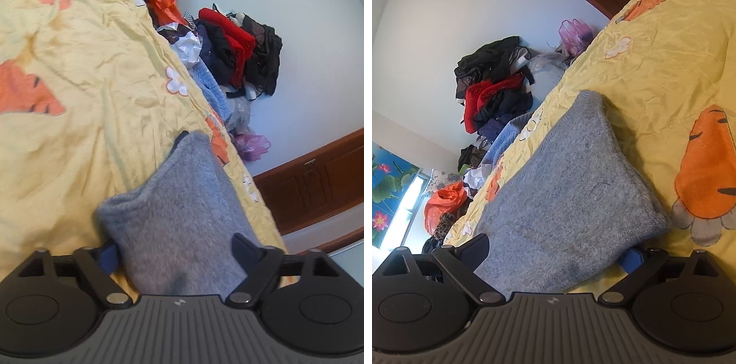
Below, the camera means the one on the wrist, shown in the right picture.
How much farther than the yellow bedspread at column 666, row 70 is the point at column 430, row 165 from the camera?
233 centimeters
What is the direct line distance between the point at column 686, row 336 and the yellow bedspread at column 666, row 70?
23 centimeters
Camera distance of the point at column 416, row 224?
199 centimeters
Estimate the distance from the camera to the point at column 401, row 165.
221 centimeters
Seen from the camera, which is farther off, the point at column 686, row 336 or the point at column 547, row 43?
the point at column 547, row 43
Distance of the point at column 448, row 167 from the lens?
269 centimeters
80 centimeters: is the point at column 379, row 231 farther than that from the camera? (Y/N)
Y
